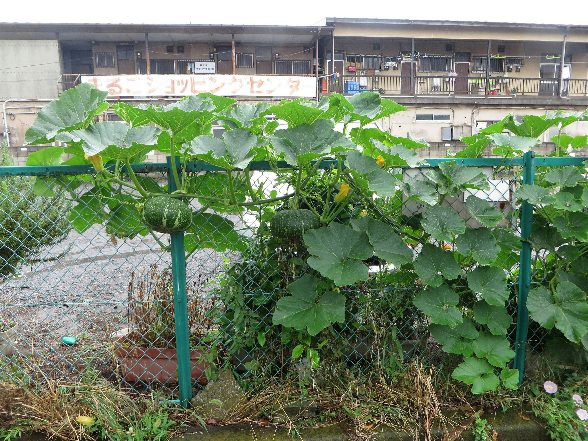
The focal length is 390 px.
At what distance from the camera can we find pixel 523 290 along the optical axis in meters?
2.00

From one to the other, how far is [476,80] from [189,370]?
17.5 metres

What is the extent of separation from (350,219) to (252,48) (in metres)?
16.2

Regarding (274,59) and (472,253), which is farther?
(274,59)

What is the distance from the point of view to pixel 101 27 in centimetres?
1423

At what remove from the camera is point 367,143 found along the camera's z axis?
1.82m

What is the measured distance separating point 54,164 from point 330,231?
136 centimetres

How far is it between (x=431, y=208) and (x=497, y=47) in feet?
62.4

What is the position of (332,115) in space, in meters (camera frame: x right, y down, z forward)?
(0.17, -0.47, 1.72)

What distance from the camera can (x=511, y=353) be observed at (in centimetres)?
180

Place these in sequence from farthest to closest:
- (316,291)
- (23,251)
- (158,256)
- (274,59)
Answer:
(274,59) > (158,256) > (23,251) > (316,291)

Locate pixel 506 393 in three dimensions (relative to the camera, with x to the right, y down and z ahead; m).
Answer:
(1.04, 0.85, 1.91)

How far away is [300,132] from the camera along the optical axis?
1.56 m

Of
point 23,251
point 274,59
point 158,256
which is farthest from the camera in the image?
point 274,59

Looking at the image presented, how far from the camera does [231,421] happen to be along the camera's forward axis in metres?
1.75

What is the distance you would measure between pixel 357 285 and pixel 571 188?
1115 mm

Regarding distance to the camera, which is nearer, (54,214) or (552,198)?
(552,198)

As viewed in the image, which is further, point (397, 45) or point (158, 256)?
point (397, 45)

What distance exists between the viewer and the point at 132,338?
2.12m

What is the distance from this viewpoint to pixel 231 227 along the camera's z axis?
1926 millimetres

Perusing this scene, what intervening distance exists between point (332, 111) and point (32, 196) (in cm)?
263

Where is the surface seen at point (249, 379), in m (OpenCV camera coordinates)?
(-0.21, 0.77, 1.88)

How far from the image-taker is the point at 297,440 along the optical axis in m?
1.68
